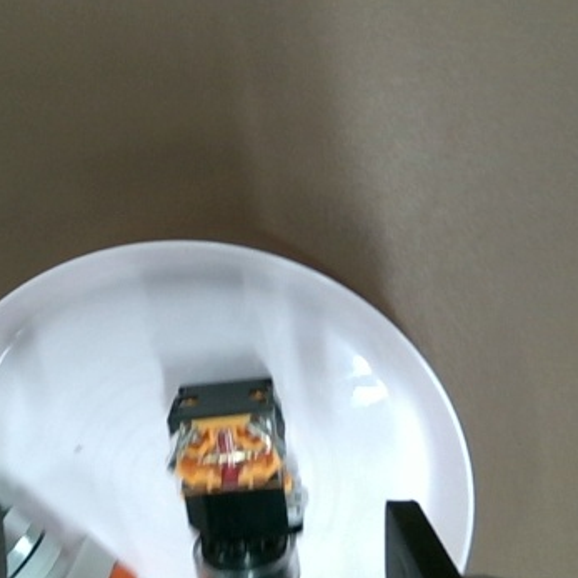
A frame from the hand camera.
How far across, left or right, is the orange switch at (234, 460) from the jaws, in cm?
right: 1.0
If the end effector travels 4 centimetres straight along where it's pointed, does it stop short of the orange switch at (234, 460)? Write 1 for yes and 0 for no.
0
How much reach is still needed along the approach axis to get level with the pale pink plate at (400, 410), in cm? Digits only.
4.8
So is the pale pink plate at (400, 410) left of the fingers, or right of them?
right
